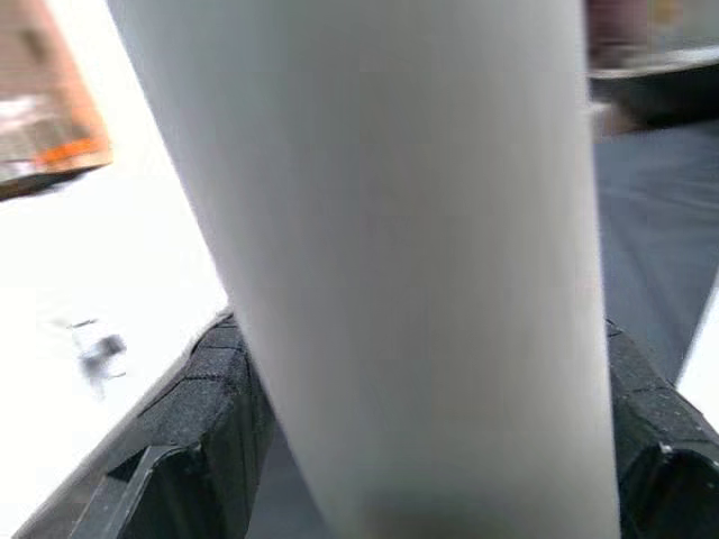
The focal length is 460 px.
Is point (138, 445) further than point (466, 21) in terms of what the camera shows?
Yes

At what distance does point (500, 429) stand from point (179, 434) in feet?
0.134

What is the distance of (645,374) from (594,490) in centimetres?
1.9

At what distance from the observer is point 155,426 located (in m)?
0.062

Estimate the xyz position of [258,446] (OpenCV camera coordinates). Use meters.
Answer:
(-0.016, 0.030, 0.073)

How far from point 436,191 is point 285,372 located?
2.8 centimetres

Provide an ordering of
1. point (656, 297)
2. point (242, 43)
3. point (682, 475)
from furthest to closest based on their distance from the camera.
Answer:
point (656, 297) > point (682, 475) > point (242, 43)

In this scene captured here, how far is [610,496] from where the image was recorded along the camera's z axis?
0.209ft

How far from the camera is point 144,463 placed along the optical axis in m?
0.058

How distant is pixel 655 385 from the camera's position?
0.067 metres

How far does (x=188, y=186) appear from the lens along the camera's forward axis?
5.2cm

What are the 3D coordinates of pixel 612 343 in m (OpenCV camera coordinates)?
(0.040, 0.013, 0.074)

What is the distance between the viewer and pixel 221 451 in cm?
6.3

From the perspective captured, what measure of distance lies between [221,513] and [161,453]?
0.015m

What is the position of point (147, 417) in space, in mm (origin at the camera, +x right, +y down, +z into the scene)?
(-30, 22, 64)

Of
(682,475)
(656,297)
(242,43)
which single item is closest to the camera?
(242,43)

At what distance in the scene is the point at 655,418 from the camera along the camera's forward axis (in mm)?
62

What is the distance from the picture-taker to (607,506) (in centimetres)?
6.4

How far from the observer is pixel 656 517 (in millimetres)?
63

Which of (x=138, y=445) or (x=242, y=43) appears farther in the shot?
(x=138, y=445)

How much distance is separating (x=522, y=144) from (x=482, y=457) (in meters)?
0.035

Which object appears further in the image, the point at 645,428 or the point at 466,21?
the point at 645,428

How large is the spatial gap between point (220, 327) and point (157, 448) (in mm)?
24
